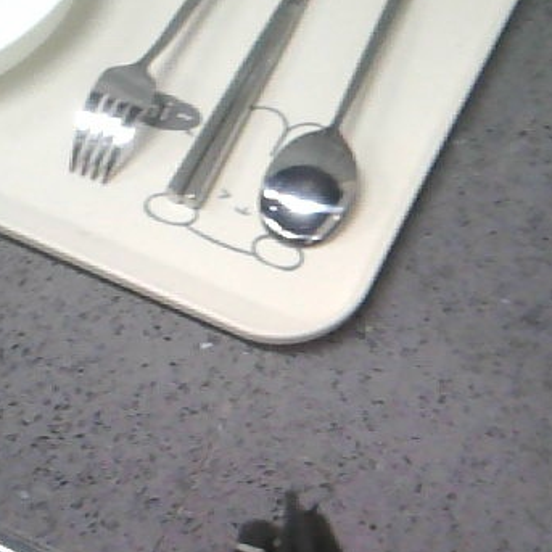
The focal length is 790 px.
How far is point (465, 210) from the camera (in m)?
0.32
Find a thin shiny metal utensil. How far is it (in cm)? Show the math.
Location: (123, 92)
Edge pixels: (107, 69), (155, 91)
Apparent size = sqrt((155 - 107)**2 + (91 - 69)**2) = 53 px
Actual size ~ 2.1 cm
Depth = focal length * actual size / apparent size = 790 * 2.1 / 53 = 31.3 cm
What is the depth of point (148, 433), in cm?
27.3
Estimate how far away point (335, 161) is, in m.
0.31
